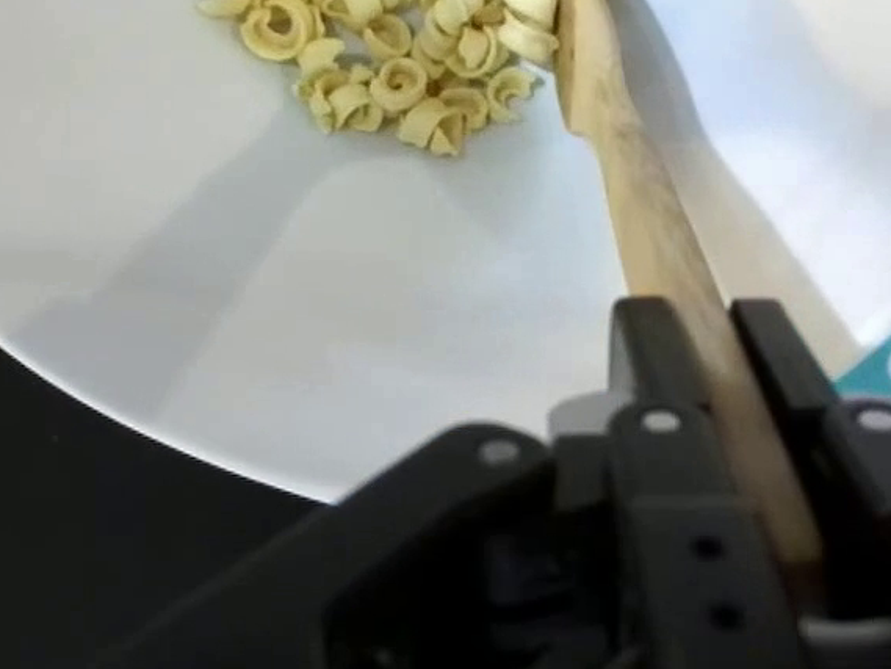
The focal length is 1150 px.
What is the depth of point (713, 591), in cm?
9.2
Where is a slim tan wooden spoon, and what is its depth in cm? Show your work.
Location: (666, 270)
Edges: (626, 285), (702, 255)
Apparent span = √((702 − 626)² + (285 − 255)²) = 82 px
Actual span ≈ 1.3 cm
Distance from the camera = focal length × actual span ÷ apparent span = 1150 × 1.3 ÷ 82 = 18.2 cm
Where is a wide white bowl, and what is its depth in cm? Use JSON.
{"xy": [298, 293], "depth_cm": 32.6}
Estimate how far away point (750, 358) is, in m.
0.156
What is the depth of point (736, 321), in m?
0.168
